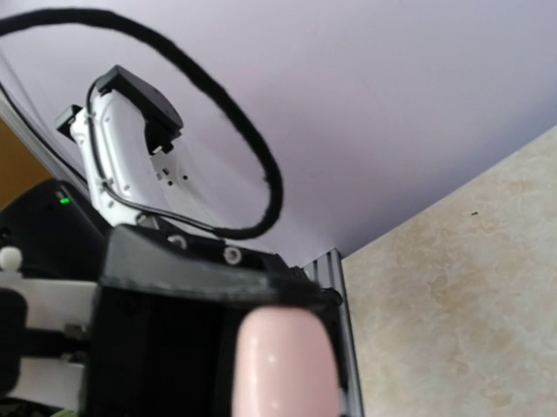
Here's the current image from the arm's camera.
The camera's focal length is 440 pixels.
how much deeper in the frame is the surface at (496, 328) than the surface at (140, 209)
~10.7 cm.

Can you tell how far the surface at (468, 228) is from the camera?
~59.5 cm.

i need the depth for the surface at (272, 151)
~73.4 cm.

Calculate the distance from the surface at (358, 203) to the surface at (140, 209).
~50.9 cm.

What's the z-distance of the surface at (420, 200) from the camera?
~76.1 cm.

